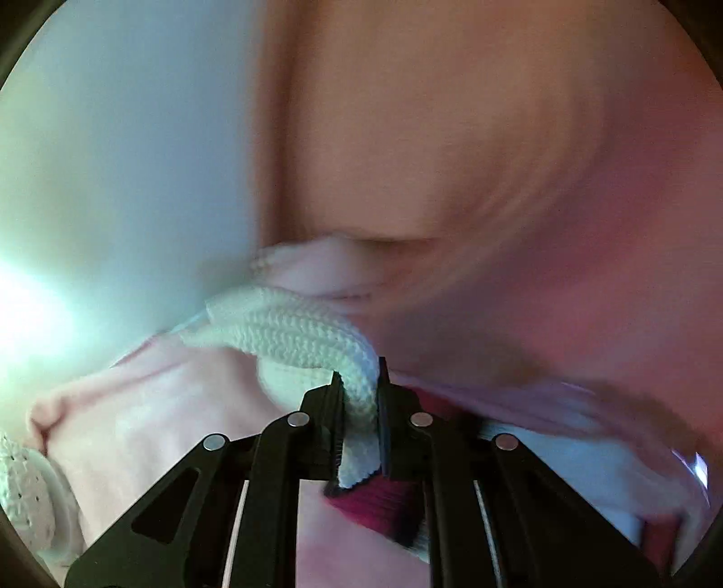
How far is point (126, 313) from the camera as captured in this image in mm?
224

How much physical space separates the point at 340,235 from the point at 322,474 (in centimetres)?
19.6

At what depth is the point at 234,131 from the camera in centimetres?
19.5

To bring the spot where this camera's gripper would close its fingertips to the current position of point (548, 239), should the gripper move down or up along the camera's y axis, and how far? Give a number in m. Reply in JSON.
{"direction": "up", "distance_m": 0.077}

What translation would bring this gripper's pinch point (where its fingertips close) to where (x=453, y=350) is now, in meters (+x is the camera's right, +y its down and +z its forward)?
(0.090, 0.017, 0.119)

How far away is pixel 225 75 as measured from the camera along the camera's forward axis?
5.97 inches

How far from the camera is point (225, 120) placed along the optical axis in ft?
0.599

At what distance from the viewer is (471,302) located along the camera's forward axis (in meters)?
0.221

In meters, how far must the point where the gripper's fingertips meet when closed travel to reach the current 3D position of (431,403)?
0.148

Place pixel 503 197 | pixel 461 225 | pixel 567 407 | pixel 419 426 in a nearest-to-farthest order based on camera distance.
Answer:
pixel 419 426
pixel 503 197
pixel 461 225
pixel 567 407

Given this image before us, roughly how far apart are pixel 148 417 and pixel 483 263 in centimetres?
32.3

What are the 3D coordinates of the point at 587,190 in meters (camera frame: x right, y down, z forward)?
(0.160, -0.074, 0.136)

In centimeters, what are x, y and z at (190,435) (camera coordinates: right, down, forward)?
(-14.7, 12.2, 18.5)

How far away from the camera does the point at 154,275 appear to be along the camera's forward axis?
0.763ft

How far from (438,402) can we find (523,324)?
0.354ft

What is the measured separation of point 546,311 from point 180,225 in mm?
345

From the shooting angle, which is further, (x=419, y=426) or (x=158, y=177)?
(x=158, y=177)

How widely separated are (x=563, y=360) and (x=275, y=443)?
27.1 cm

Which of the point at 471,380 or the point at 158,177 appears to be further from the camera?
the point at 471,380

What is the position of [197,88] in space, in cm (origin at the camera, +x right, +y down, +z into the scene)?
(-12.8, -16.4, 14.6)

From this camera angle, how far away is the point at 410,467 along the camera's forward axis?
6.0 cm

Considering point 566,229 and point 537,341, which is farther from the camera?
point 537,341

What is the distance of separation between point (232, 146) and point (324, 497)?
30.4 cm

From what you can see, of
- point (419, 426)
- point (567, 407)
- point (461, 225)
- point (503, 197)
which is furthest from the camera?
point (567, 407)

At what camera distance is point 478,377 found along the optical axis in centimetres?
25.9

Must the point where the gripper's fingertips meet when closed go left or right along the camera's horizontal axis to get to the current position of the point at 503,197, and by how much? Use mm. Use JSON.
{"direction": "right", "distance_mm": 96}

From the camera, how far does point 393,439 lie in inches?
2.66
